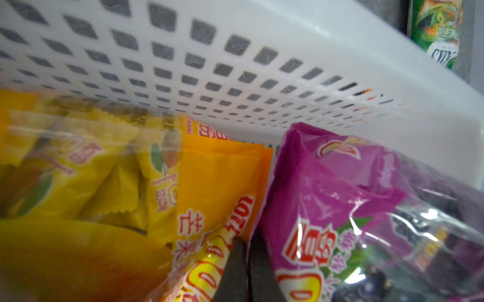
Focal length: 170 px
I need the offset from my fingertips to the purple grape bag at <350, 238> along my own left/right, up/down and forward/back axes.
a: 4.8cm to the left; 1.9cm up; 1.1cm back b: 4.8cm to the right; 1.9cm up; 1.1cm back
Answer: b: 4.8cm to the right; 1.9cm up; 1.1cm back
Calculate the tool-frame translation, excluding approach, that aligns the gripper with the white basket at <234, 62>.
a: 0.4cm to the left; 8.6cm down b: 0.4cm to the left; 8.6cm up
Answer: b: 0.4cm to the left; 8.6cm up
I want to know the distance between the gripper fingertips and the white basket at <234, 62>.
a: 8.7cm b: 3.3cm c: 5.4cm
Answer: a: 8.7cm
